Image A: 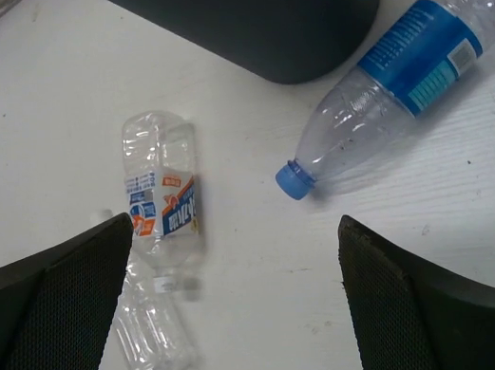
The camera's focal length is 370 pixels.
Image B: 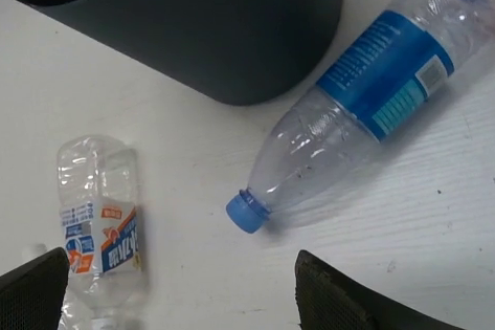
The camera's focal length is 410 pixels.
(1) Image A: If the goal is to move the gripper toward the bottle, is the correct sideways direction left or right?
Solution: right
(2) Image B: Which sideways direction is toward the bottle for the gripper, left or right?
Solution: right
